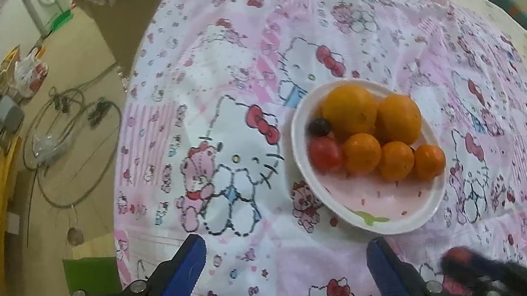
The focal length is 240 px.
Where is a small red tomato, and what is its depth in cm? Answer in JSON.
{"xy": [325, 152], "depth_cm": 22.8}
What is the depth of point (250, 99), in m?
0.238
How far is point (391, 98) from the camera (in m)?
0.244
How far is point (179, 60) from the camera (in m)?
0.263
